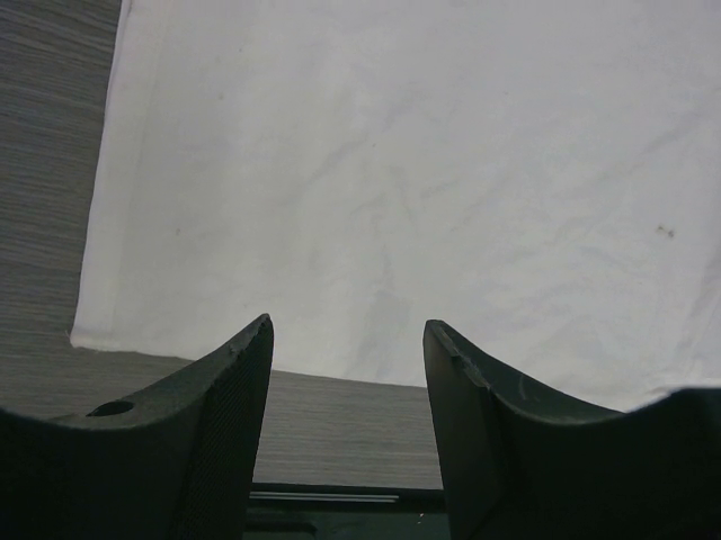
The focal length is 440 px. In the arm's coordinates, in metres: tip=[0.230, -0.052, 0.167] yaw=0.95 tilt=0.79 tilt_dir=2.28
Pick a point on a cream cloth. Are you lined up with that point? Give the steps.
Cream cloth: at (406, 191)
Spot straight below the gripper: (300, 273)
Gap right in the picture ≈ 0.074 m
Gap up in the picture ≈ 0.055 m
Picture right, in the arm's axes = (cos(yaw), sin(yaw)) = (cos(0.95), sin(0.95)) = (0.582, 0.813)
Picture up, in the arm's axes = (-sin(yaw), cos(yaw)) = (-0.813, 0.582)
Move = gap right × picture right + gap up × picture up = 0.074 × (0.582, 0.813) + 0.055 × (-0.813, 0.582) = (-0.002, 0.092) m
Goal = tip + move = (0.230, -0.052) + (-0.002, 0.092) = (0.228, 0.040) m
Distance to move = √((-0.002)² + 0.092²) = 0.092 m
Lined up (within 0.02 m)? 0.092 ≥ 0.02, so no
